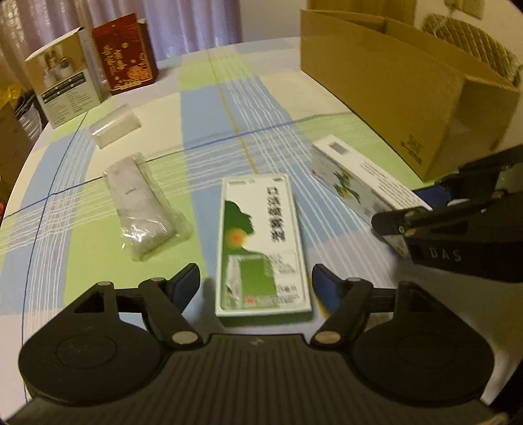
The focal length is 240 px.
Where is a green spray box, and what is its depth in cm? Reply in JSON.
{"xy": [262, 282], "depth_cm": 13.5}
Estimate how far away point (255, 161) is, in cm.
25.6
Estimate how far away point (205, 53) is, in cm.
53.5
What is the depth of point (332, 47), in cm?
29.0
